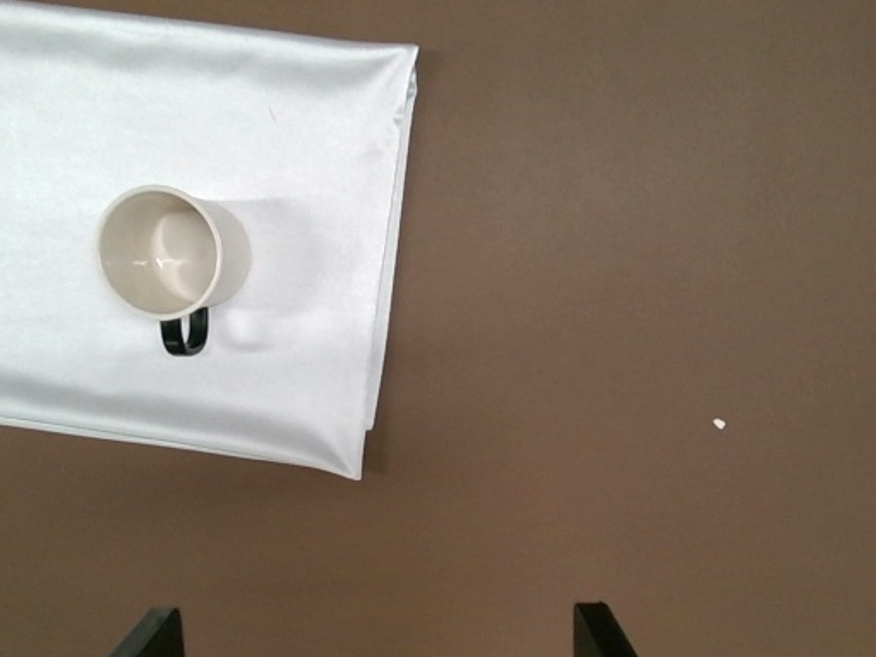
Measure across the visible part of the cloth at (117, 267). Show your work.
Physical size ≈ 34.6 cm
Opposite edges: (98, 436), (146, 18)
Size in the image = √((146 − 98)² + (436 − 18)²) = 421 px
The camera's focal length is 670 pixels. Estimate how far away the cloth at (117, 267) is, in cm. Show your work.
Distance = focal length × physical size / size in the image = 670 × 34.6 / 421 = 55.1 cm
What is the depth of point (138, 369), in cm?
56.8
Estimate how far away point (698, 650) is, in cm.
58.4
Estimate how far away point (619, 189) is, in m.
0.527
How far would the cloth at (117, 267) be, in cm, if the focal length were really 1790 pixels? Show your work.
Distance = focal length × physical size / size in the image = 1790 × 34.6 / 421 = 147.1 cm
